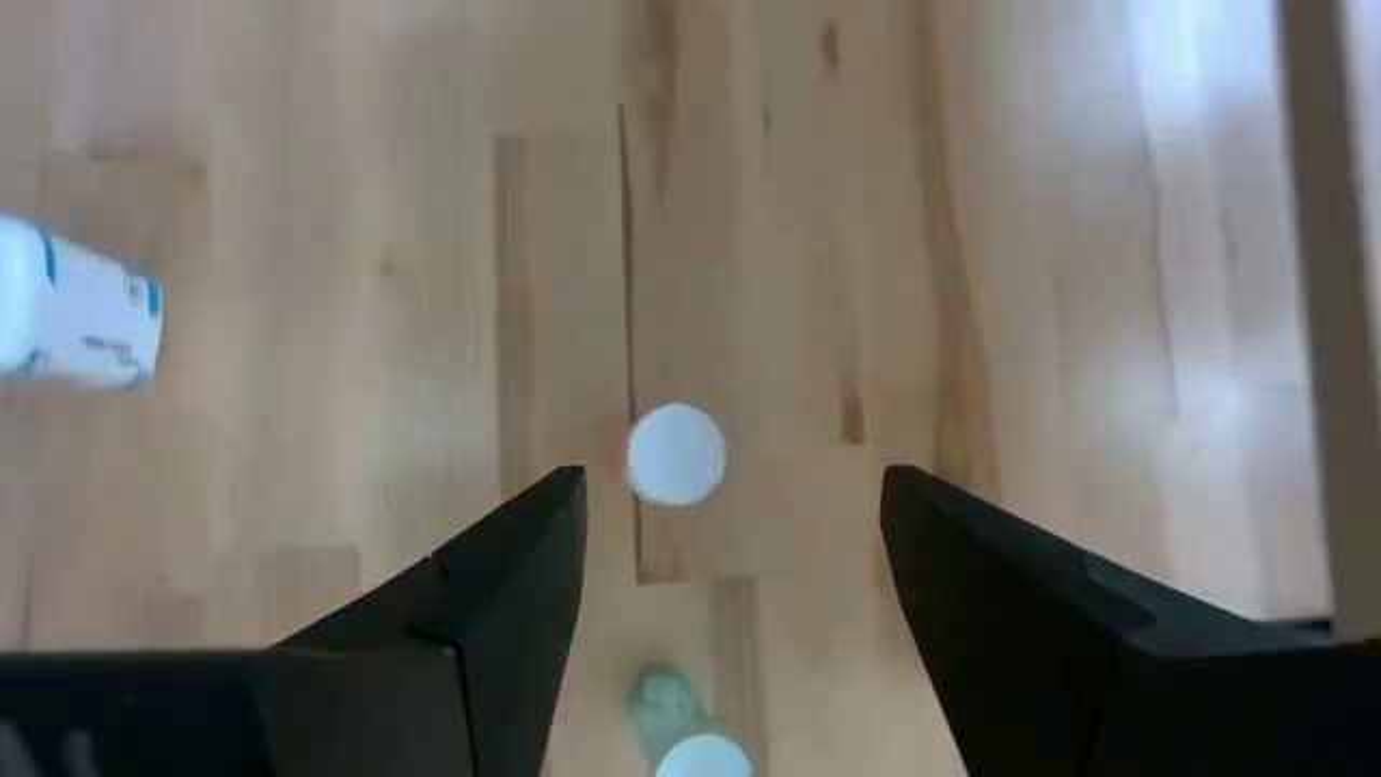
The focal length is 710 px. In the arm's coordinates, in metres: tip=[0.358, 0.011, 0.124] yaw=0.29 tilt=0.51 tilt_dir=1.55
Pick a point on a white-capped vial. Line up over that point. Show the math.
White-capped vial: at (678, 456)
Spot straight below the gripper: (679, 496)
Gap right in the picture ~ -0.001 m
Gap up in the picture ~ 0.011 m
Picture right, in the arm's axes = (cos(yaw), sin(yaw)) = (cos(0.29), sin(0.29)) = (0.958, 0.286)
Picture up, in the arm's axes = (-sin(yaw), cos(yaw)) = (-0.286, 0.958)
Move = gap right * picture right + gap up * picture up = -0.001 * (0.958, 0.286) + 0.011 * (-0.286, 0.958) = (-0.004, 0.010) m
Target = tip + move = (0.358, 0.011) + (-0.004, 0.010) = (0.354, 0.021) m
Length of the move = sqrt((-0.004)**2 + 0.010**2) = 0.011 m
Lined up before moving (within 0.02 m)? 0.011 < 0.02, so yes
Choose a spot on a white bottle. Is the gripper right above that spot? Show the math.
White bottle: at (78, 309)
Spot straight below the gripper: (679, 496)
Gap right in the picture ~ -0.149 m
Gap up in the picture ~ 0.047 m
Picture right, in the arm's axes = (cos(yaw), sin(yaw)) = (cos(0.29), sin(0.29)) = (0.958, 0.286)
Picture up, in the arm's axes = (-sin(yaw), cos(yaw)) = (-0.286, 0.958)
Move = gap right * picture right + gap up * picture up = -0.149 * (0.958, 0.286) + 0.047 * (-0.286, 0.958) = (-0.156, 0.002) m
Target = tip + move = (0.358, 0.011) + (-0.156, 0.002) = (0.202, 0.013) m
Length of the move = sqrt((-0.156)**2 + 0.002**2) = 0.156 m
Lined up (within 0.02 m)? 0.156 >= 0.02, so no
